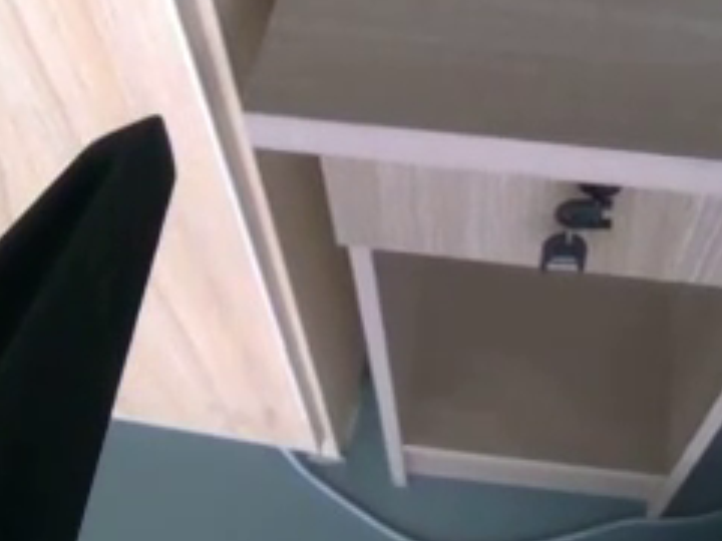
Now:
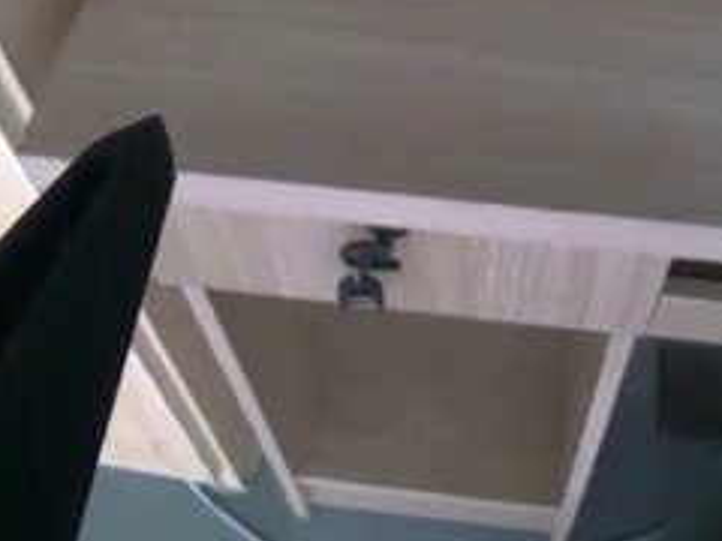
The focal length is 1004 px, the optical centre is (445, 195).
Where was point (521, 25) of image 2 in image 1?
out of view
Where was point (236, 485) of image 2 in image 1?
[333, 454]
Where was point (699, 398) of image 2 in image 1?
out of view
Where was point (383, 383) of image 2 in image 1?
[485, 353]
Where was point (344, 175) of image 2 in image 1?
[575, 134]
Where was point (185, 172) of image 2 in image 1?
[416, 130]
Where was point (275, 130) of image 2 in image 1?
[499, 90]
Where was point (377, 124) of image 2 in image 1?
[599, 84]
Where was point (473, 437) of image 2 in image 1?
[577, 406]
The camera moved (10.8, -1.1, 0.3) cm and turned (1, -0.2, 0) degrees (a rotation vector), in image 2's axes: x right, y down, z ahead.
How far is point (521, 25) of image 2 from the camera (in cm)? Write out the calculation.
Same point in image 1: out of view, so can't triangulate
Estimated depth ≈ 51.8 cm
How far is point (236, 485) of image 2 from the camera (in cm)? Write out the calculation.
Same point in image 1: (333, 454)
Lens distortion: small
Corrected for the turn = (333, 454) rotated by (-1, 0.2, 0) degrees = (336, 473)
Parallax in x = 336 − 236 = 100 px
Pixels from centre = 336 − 445 = -109 px
Depth = (focal length × move right − pixels from centre × move ahead) ÷ parallax = (1004 × 10.8 − (-109) × 0.3) ÷ 100 = (10843.2 − (-32.7)) ÷ 100 = 10875.9 ÷ 100 = 108.8 cm
